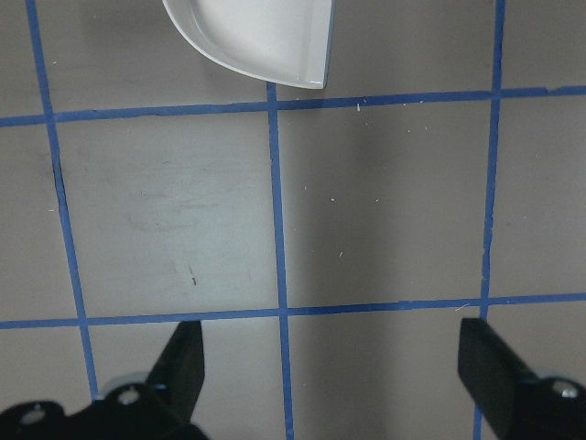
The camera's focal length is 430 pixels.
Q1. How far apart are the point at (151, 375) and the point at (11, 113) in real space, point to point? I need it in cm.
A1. Close to 46.2 cm.

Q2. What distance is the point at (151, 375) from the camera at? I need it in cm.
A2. I'd say 10.9 cm.

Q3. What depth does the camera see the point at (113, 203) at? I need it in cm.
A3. Somewhere near 47.6 cm.

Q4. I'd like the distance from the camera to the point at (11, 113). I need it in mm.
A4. Close to 453 mm.

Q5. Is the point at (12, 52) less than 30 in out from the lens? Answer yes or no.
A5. yes

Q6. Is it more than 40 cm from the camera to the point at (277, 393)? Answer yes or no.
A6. yes

